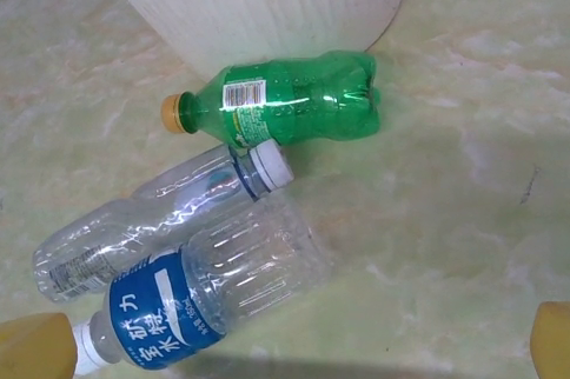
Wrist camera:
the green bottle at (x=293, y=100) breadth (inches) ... 2
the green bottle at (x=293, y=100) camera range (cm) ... 30
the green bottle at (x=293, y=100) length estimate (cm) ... 16
